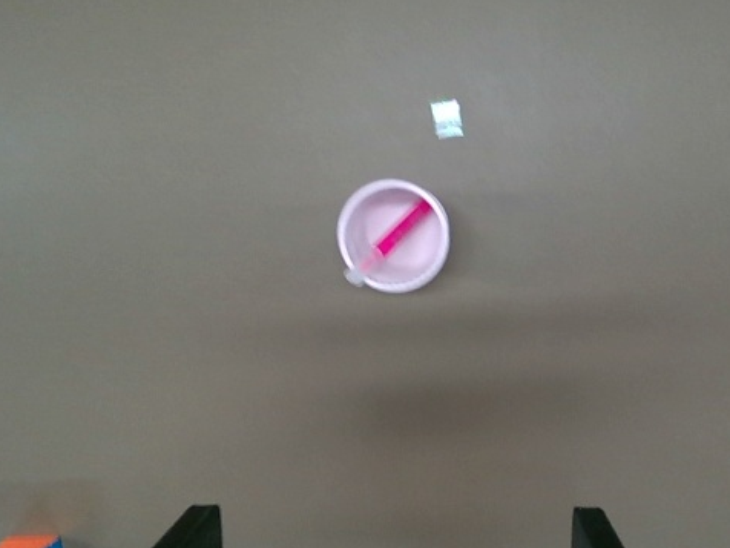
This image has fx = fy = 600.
Relative to the gripper's current aim, how far over and up or down is the pink marker? -> left 3.1 centimetres and up 7.7 centimetres
Range to the pink marker? -> 51.2 centimetres
